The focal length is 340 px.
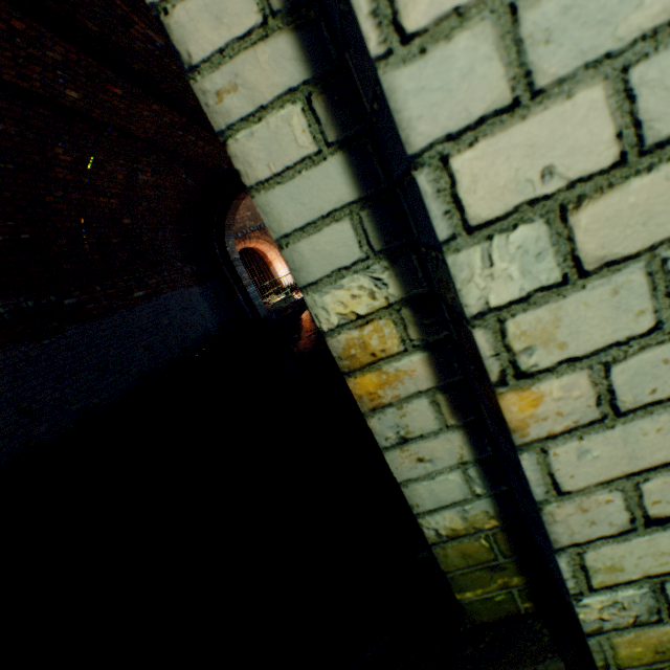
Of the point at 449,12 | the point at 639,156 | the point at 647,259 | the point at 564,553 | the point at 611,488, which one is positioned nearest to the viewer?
the point at 449,12

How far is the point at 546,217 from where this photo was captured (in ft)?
1.13

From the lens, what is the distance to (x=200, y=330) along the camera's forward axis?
28.3 ft

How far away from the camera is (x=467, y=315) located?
1.26 feet

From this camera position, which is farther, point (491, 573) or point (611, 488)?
point (491, 573)

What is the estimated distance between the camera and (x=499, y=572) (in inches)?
30.5

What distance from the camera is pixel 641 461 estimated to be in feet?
1.39

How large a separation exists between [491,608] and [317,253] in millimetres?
933

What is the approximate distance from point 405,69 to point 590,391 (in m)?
0.41

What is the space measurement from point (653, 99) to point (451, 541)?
0.82 metres

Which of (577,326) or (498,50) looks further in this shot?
(577,326)

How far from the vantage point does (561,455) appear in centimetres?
43

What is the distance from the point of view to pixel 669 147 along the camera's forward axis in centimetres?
32

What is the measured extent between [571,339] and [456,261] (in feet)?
0.53

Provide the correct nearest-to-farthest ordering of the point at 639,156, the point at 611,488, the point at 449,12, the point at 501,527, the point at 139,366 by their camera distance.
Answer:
the point at 449,12, the point at 639,156, the point at 611,488, the point at 501,527, the point at 139,366

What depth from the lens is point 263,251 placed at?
25.9m

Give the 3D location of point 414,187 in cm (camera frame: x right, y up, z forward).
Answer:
(9, 17, 38)

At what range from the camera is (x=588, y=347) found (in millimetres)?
384

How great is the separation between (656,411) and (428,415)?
0.34m

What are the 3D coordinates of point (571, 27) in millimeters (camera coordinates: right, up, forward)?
(210, 273, 298)

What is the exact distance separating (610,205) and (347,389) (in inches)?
134

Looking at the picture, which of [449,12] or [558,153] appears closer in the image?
[449,12]

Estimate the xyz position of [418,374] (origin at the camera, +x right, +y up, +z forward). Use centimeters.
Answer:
(16, -8, 64)
